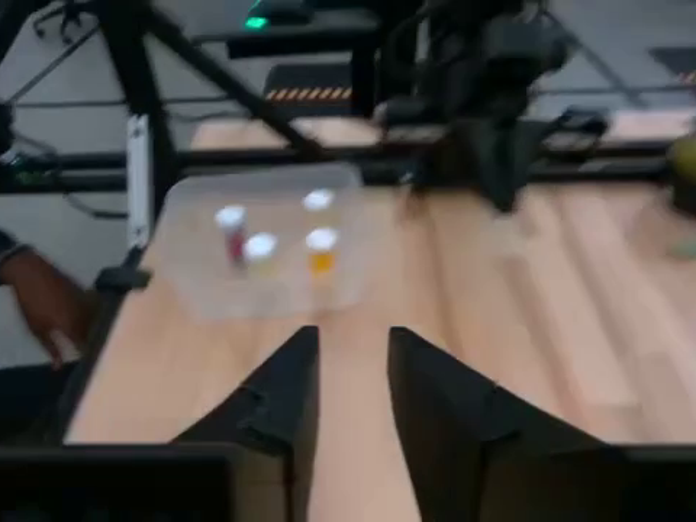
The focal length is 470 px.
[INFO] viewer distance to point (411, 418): 9.0 centimetres
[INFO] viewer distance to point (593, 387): 42.0 centimetres
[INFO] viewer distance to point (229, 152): 66.8 centimetres
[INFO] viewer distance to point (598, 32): 352.3 centimetres
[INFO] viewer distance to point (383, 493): 34.9 centimetres
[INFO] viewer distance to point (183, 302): 48.2 centimetres
